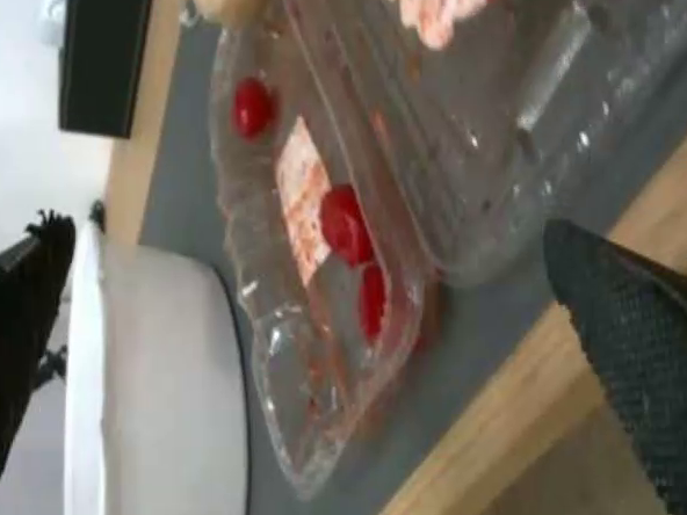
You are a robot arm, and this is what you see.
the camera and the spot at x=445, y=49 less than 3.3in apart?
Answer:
no
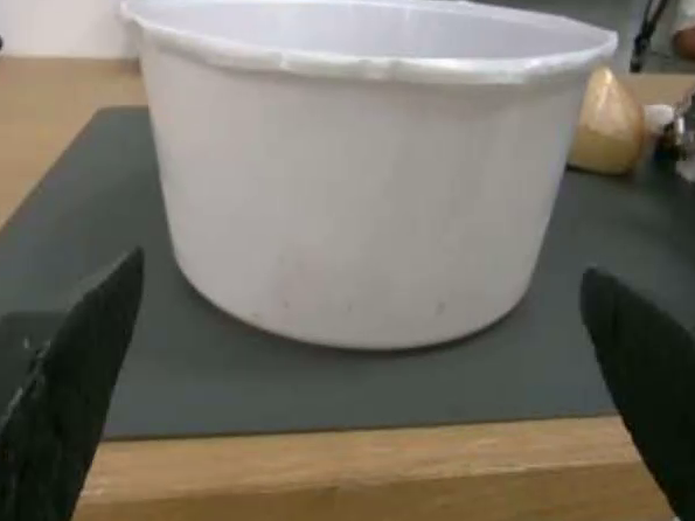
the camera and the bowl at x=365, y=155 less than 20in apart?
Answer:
yes
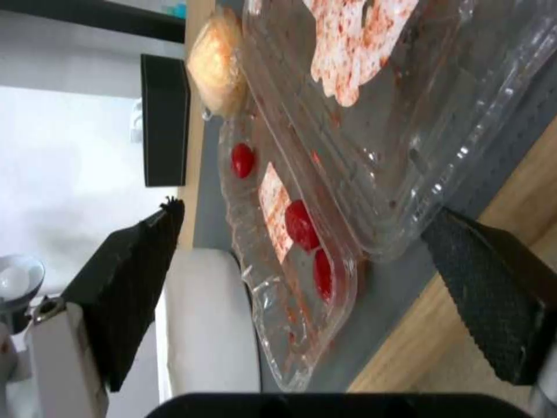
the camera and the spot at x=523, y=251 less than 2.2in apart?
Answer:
no
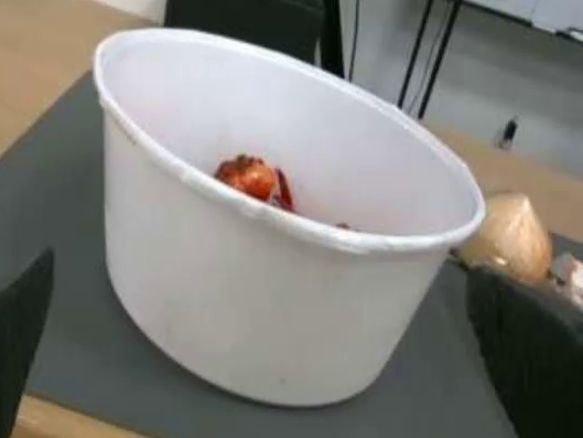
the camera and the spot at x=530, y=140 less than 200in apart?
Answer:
yes
